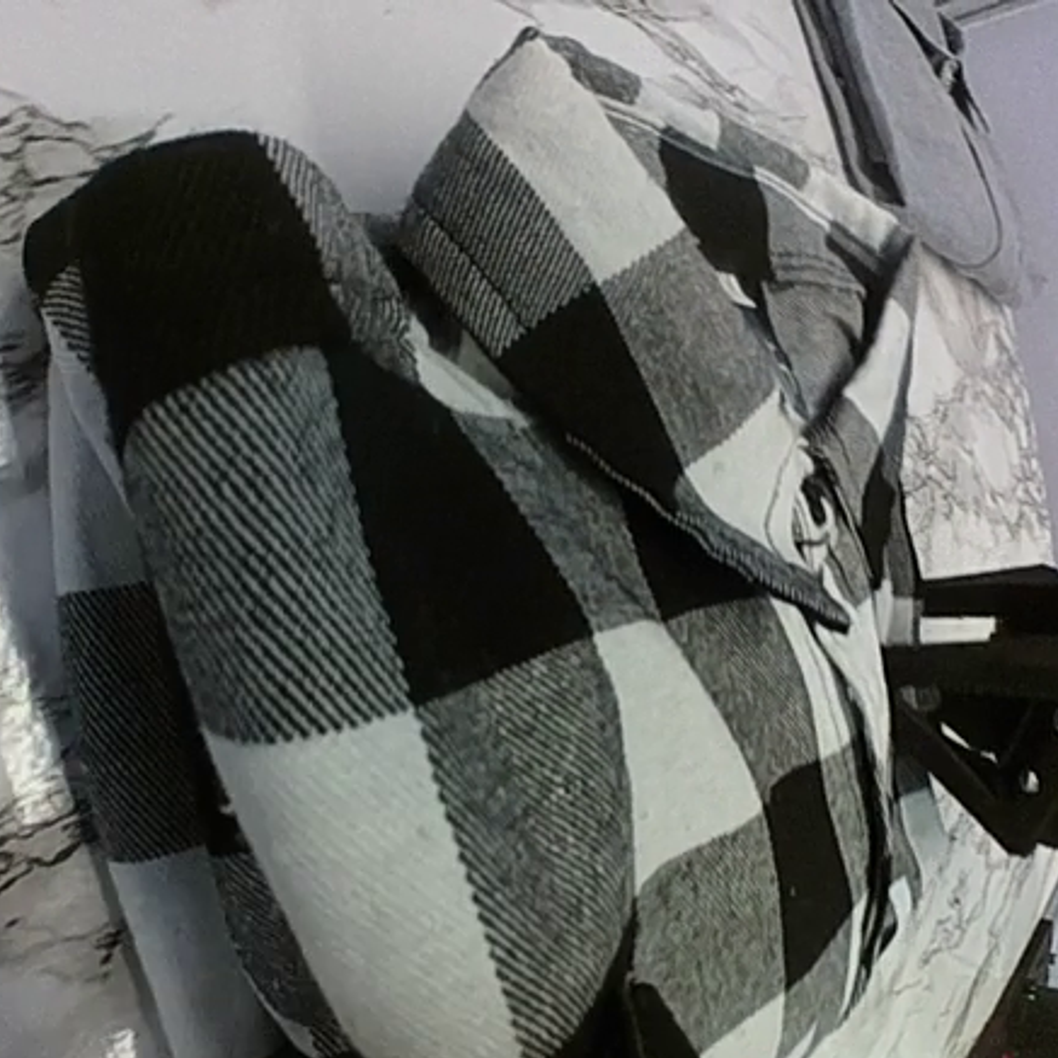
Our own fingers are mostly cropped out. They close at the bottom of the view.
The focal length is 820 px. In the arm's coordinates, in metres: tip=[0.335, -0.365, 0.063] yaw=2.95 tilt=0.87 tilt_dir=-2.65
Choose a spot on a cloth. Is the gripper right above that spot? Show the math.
Cloth: at (483, 543)
Going straight down, the gripper lands at: (320, 922)
Error right in the picture ≈ -0.014 m, after correcting for the viewing angle (in raw pixels, the point is right of the landing spot)
Error up in the picture ≈ 0.057 m
Picture right, in the arm's axes = (cos(yaw), sin(yaw)) = (cos(2.95), sin(2.95)) = (-0.982, 0.190)
Picture up, in the arm's axes = (-sin(yaw), cos(yaw)) = (-0.190, -0.982)
Move = error right · picture right + error up · picture up = -0.014 · (-0.982, 0.190) + 0.057 · (-0.190, -0.982) = (0.003, -0.059) m
Target = tip + move = (0.335, -0.365) + (0.003, -0.059) = (0.338, -0.424) m
Length of the move = √(0.003² + (-0.059)²) = 0.059 m
Lined up (within 0.02 m)? 0.059 ≥ 0.02, so no
